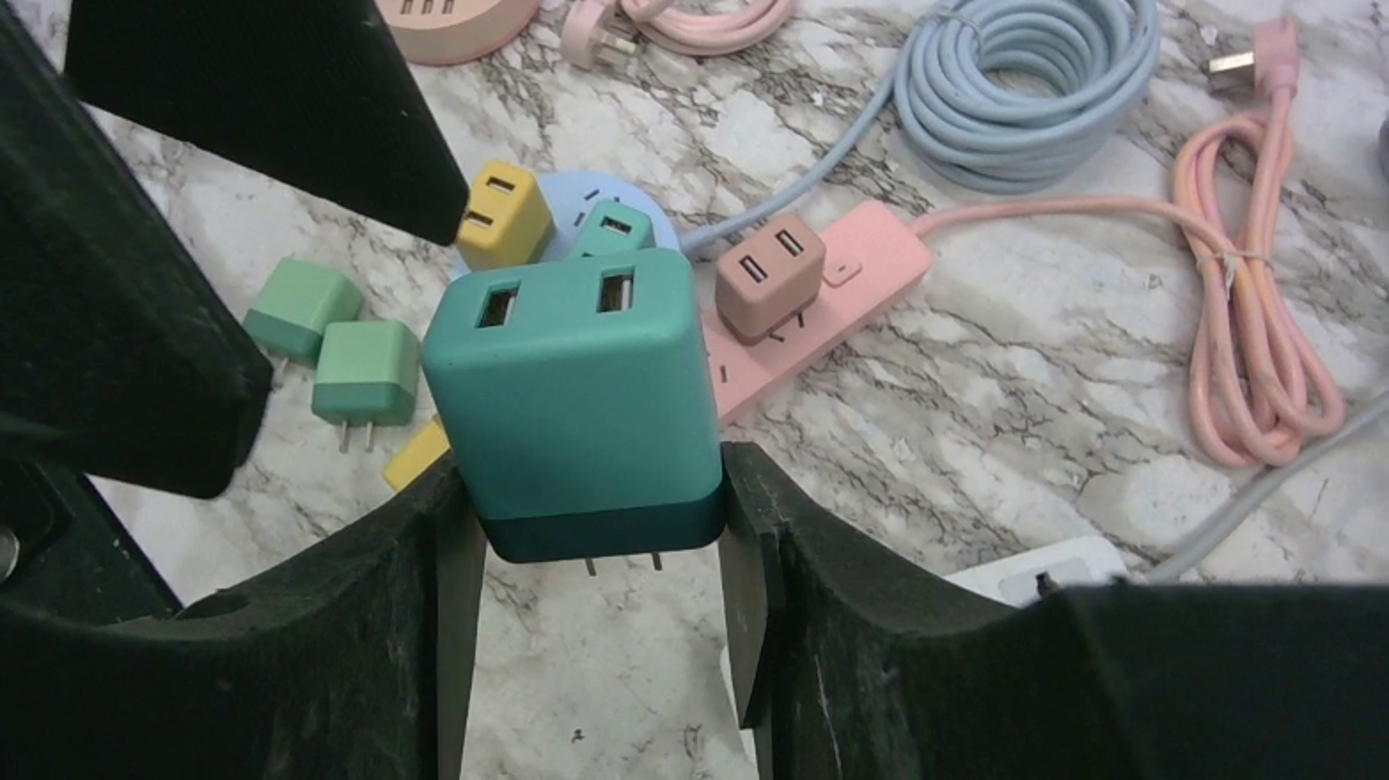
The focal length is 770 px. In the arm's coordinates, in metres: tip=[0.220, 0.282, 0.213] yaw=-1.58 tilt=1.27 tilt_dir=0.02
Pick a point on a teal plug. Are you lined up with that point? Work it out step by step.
Teal plug: pixel (566, 371)
Going straight down, the gripper lands at: (607, 454)
Gap right in the picture ≈ 0.001 m
Gap up in the picture ≈ -0.001 m
Picture right, in the arm's axes = (cos(yaw), sin(yaw)) = (cos(-1.58), sin(-1.58)) = (-0.009, -1.000)
Picture up, in the arm's axes = (-sin(yaw), cos(yaw)) = (1.000, -0.009)
Move = gap right × picture right + gap up × picture up = 0.001 × (-0.009, -1.000) + (-0.001) × (1.000, -0.009) = (-0.001, -0.001) m
Goal = tip + move = (0.220, 0.282) + (-0.001, -0.001) = (0.219, 0.281) m
Length of the move = √((-0.001)² + (-0.001)²) = 0.001 m
Lined up (within 0.02 m)? 0.001 < 0.02, so yes
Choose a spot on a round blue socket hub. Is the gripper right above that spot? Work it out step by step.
Round blue socket hub: pixel (561, 190)
Going straight down, the gripper lands at: (607, 454)
Gap right in the picture ≈ -0.047 m
Gap up in the picture ≈ 0.177 m
Picture right, in the arm's axes = (cos(yaw), sin(yaw)) = (cos(-1.58), sin(-1.58)) = (-0.009, -1.000)
Picture up, in the arm's axes = (-sin(yaw), cos(yaw)) = (1.000, -0.009)
Move = gap right × picture right + gap up × picture up = -0.047 × (-0.009, -1.000) + 0.177 × (1.000, -0.009) = (0.177, 0.045) m
Goal = tip + move = (0.220, 0.282) + (0.177, 0.045) = (0.397, 0.327) m
Length of the move = √(0.177² + 0.045²) = 0.183 m
Lined up (within 0.02 m)? 0.183 ≥ 0.02, so no
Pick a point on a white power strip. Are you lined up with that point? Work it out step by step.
White power strip: pixel (1020, 577)
Going straight down, the gripper lands at: (607, 454)
Gap right in the picture ≈ 0.135 m
Gap up in the picture ≈ -0.008 m
Picture right, in the arm's axes = (cos(yaw), sin(yaw)) = (cos(-1.58), sin(-1.58)) = (-0.009, -1.000)
Picture up, in the arm's axes = (-sin(yaw), cos(yaw)) = (1.000, -0.009)
Move = gap right × picture right + gap up × picture up = 0.135 × (-0.009, -1.000) + (-0.008) × (1.000, -0.009) = (-0.009, -0.135) m
Goal = tip + move = (0.220, 0.282) + (-0.009, -0.135) = (0.211, 0.147) m
Length of the move = √((-0.009)² + (-0.135)²) = 0.135 m
Lined up (within 0.02 m)? 0.135 ≥ 0.02, so no
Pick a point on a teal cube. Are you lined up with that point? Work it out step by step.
Teal cube: pixel (373, 353)
Going straight down, the gripper lands at: (607, 454)
Gap right in the picture ≈ -0.134 m
Gap up in the picture ≈ 0.100 m
Picture right, in the arm's axes = (cos(yaw), sin(yaw)) = (cos(-1.58), sin(-1.58)) = (-0.009, -1.000)
Picture up, in the arm's axes = (-sin(yaw), cos(yaw)) = (1.000, -0.009)
Move = gap right × picture right + gap up × picture up = -0.134 × (-0.009, -1.000) + 0.100 × (1.000, -0.009) = (0.101, 0.133) m
Goal = tip + move = (0.220, 0.282) + (0.101, 0.133) = (0.321, 0.415) m
Length of the move = √(0.101² + 0.133²) = 0.167 m
Lined up (within 0.02 m)? 0.167 ≥ 0.02, so no
